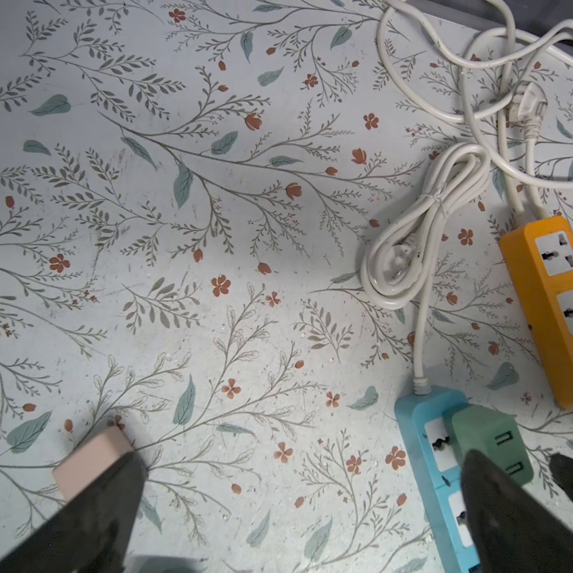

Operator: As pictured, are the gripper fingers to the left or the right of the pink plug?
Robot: Right.
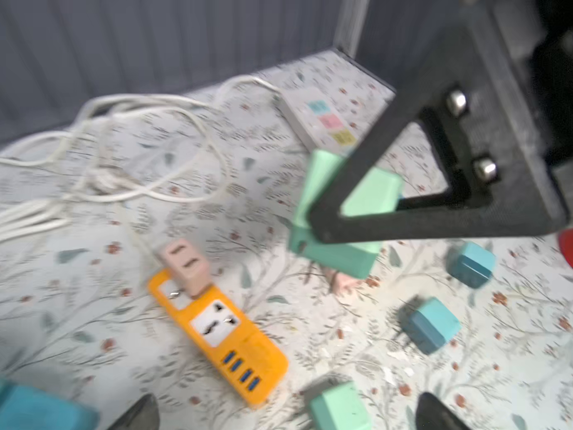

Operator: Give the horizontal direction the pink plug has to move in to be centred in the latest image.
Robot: Right.
